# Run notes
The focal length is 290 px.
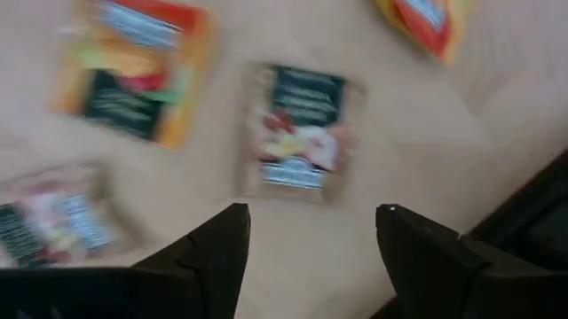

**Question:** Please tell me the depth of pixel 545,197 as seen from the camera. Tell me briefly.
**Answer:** Looks like 20.1 cm.

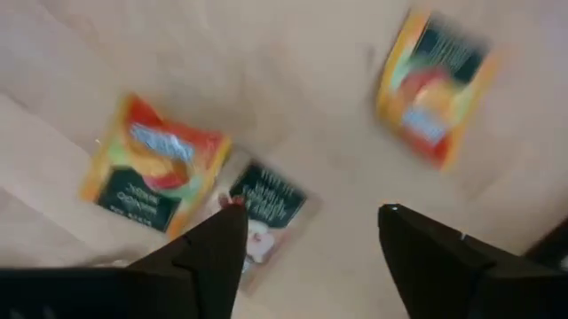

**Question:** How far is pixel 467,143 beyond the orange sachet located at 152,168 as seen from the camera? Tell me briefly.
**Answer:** Looks like 3.0 cm.

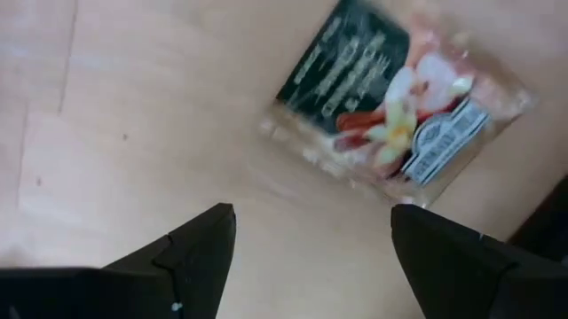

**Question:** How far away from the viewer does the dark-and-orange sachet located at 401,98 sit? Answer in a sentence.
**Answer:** It's roughly 10.7 cm from the lens.

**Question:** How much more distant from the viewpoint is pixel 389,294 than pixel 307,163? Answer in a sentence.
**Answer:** I'd say 3.0 cm.

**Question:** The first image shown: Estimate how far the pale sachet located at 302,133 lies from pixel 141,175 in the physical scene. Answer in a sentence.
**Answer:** I'd say 9.8 cm.

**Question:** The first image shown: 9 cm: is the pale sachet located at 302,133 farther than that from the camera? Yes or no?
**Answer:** yes

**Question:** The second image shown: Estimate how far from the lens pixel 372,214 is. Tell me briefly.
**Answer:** Somewhere near 20.0 cm.

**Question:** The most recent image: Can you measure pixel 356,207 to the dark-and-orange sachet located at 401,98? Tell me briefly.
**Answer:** Close to 4.9 cm.

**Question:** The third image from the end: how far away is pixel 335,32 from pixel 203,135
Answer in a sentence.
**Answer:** That's roughly 9.4 cm.

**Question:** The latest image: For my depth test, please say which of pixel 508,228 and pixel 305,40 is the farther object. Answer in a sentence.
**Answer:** Pixel 508,228 is the farther one.

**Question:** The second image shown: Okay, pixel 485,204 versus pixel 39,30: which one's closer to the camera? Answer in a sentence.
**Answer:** That would be pixel 39,30.

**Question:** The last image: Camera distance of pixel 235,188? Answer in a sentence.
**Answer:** That's 11.8 cm.

